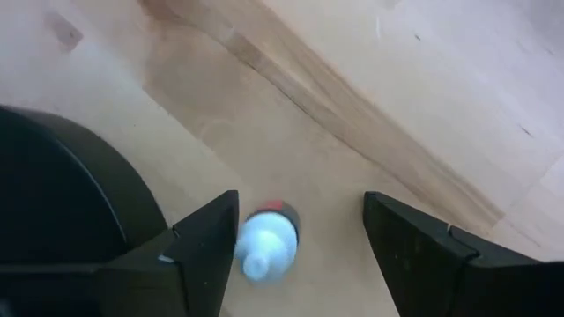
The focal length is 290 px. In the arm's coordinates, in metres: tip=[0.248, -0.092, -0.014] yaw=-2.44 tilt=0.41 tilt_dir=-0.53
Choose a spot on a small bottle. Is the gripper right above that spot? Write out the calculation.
Small bottle: pixel (267, 241)
Going straight down, the gripper lands at: (309, 204)
Gap right in the picture ≈ -0.008 m
Gap up in the picture ≈ -0.004 m
Picture right, in the arm's axes = (cos(yaw), sin(yaw)) = (cos(-2.44), sin(-2.44)) = (-0.764, -0.645)
Picture up, in the arm's axes = (-sin(yaw), cos(yaw)) = (0.645, -0.764)
Move = gap right × picture right + gap up × picture up = -0.008 × (-0.764, -0.645) + (-0.004) × (0.645, -0.764) = (0.004, 0.008) m
New position = tip + move = (0.248, -0.092) + (0.004, 0.008) = (0.252, -0.084) m
Length of the move = √(0.004² + 0.008²) = 0.009 m
Lined up (within 0.02 m)? 0.009 < 0.02, so yes
